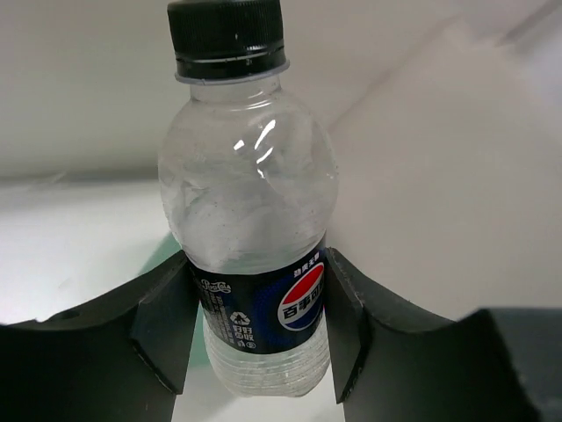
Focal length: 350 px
Can you estimate how far the point at (223, 201) is from the point at (358, 282), in millimeters? No need to be exact.
45mm
Could you tell me how far apart the point at (59, 247) and the point at (146, 373) really are, in millimeters? No need to be exact.
537mm
Which sits closer to the camera, the point at (59, 247) or the point at (223, 201), in this frame?
the point at (223, 201)
Give me the depth of the point at (358, 282). (in millimeters) No need to be exact.
100mm
how far away is the point at (239, 16) from the camera in this shot
(in millimeters) No need to be exact.
79mm
Depth reading at the point at (395, 111), in millimeters? No need to be exact.
771mm
Is the point at (34, 259) nearer to the point the photo was taken from than the point at (146, 373)? Write 1 for yes and 0 for no.
0
